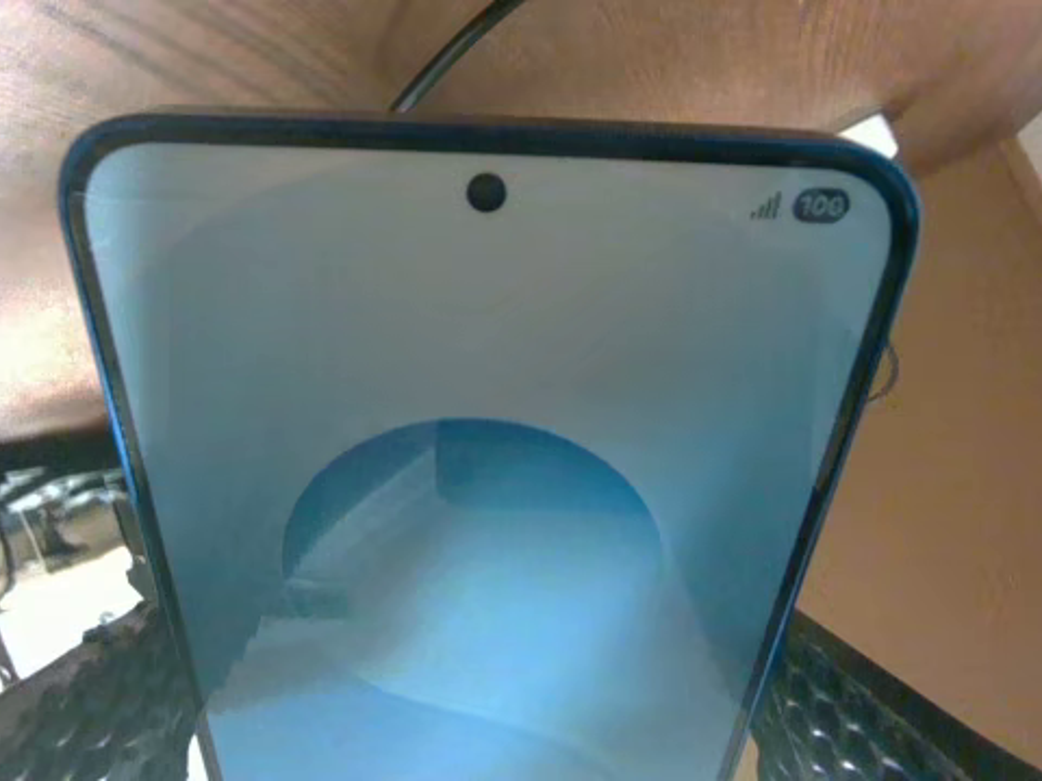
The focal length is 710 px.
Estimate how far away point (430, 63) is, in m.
0.204
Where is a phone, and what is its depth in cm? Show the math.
Position in the image: (489, 343)
Edges: (122, 446), (847, 446)
Size in pixels = 847 - 122 = 725 px
Real size ≈ 7.6 cm
Distance = focal length · real size / size in pixels = 710 · 7.6 / 725 = 7.4 cm
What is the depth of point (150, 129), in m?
0.060
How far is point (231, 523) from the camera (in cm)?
7.8
